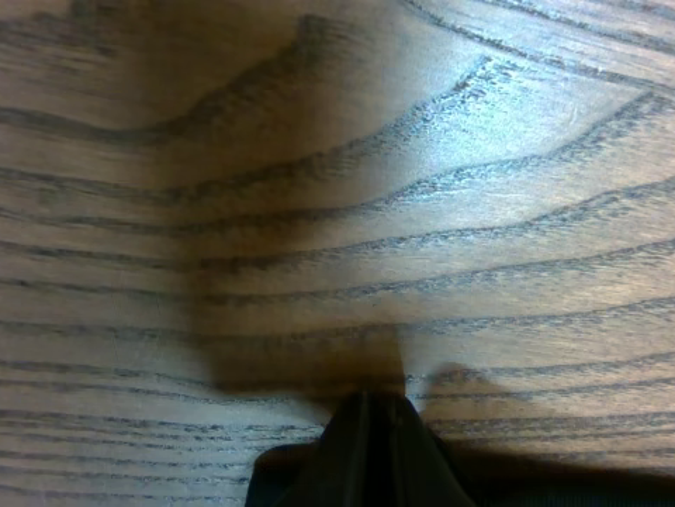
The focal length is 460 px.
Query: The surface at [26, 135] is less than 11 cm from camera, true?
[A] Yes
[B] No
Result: A
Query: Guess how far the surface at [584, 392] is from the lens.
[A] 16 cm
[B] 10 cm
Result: B
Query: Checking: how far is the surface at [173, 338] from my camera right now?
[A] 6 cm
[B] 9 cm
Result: B
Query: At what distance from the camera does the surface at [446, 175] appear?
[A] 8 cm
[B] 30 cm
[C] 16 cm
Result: A
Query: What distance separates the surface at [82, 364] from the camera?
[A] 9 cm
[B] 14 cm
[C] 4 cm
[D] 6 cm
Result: A
